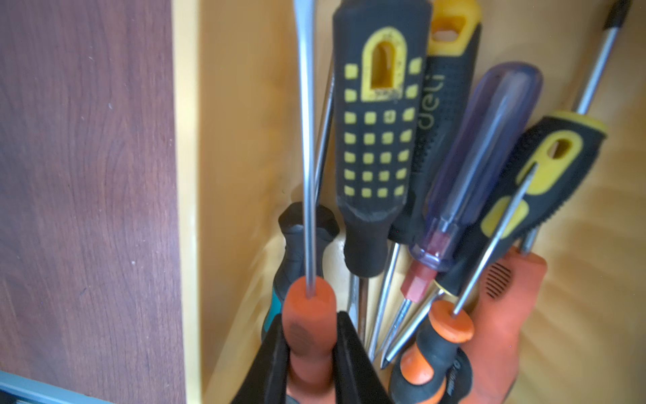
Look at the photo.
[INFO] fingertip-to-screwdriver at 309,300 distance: 2.9 cm
